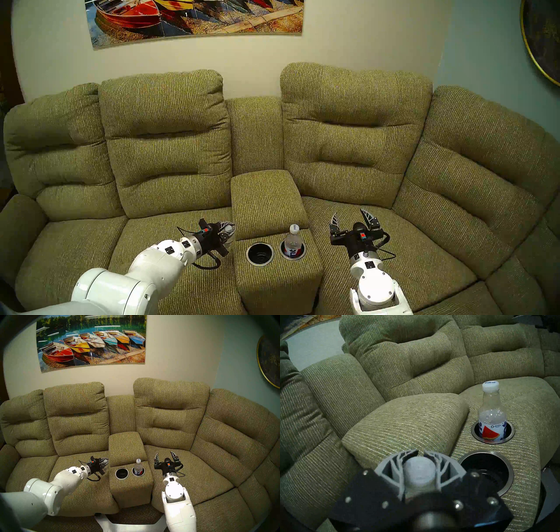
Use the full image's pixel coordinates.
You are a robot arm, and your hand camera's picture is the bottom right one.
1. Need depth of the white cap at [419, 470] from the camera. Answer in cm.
approximately 9.3 cm
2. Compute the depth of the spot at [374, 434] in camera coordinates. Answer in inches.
approximately 10.8 in
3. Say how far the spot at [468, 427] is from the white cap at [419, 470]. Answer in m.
approximately 0.272 m
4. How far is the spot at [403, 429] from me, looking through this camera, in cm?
approximately 24.8 cm
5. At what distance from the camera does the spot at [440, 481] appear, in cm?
approximately 7.9 cm
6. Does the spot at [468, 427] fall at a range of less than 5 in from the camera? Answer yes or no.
no
